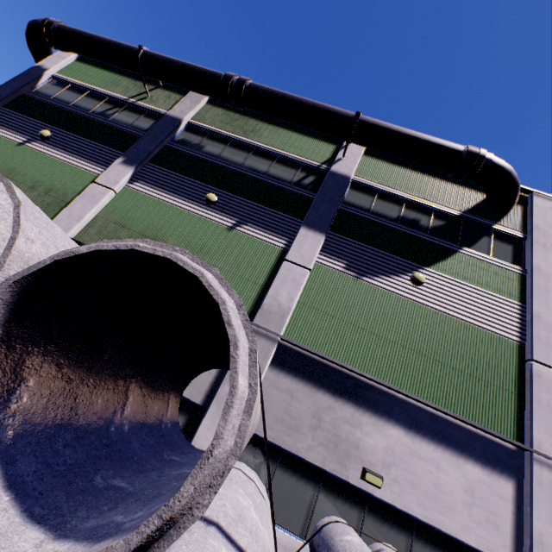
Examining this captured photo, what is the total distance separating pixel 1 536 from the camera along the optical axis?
4.87 feet

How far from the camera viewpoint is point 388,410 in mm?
7555

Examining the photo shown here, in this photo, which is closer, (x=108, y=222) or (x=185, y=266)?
(x=185, y=266)

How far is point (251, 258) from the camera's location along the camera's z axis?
9.58 metres

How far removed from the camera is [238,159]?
12.0 meters

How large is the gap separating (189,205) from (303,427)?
8444 millimetres

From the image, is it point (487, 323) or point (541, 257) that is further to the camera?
point (541, 257)

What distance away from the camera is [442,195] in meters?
11.4

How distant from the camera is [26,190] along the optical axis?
10.5 metres

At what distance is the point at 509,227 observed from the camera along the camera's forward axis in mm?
10766

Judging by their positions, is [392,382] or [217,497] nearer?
[217,497]

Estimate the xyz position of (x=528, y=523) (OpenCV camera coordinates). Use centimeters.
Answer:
(589, 579, 644)

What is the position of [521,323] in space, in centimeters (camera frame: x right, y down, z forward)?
(793, 152, 892)

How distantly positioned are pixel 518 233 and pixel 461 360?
615 centimetres

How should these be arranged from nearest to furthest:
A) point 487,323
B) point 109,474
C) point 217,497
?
point 109,474
point 217,497
point 487,323

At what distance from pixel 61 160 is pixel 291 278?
35.1 feet

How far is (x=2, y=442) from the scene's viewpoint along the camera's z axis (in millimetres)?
1969

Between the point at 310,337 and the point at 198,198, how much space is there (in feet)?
22.1

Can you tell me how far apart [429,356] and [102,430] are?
330 inches

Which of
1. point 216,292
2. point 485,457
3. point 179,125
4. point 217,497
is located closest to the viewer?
point 216,292

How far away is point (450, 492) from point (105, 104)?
19604 mm

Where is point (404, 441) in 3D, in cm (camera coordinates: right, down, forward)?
(335, 432, 723)

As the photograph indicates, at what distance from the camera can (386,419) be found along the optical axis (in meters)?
7.45
